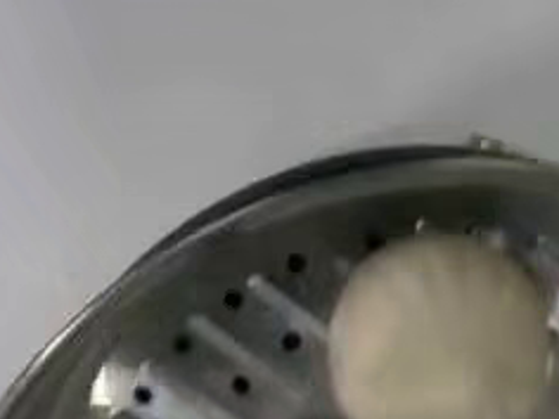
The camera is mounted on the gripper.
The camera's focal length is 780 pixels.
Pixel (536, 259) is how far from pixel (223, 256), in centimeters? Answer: Best guess: 11.0 cm.
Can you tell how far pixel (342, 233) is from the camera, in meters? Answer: Somewhere near 0.267 m.
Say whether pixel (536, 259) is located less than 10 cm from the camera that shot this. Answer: nope
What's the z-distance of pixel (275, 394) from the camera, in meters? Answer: Maybe 0.274 m.
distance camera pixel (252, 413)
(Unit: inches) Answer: Close to 10.8 in.
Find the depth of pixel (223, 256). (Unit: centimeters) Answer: The depth is 26.7 cm.
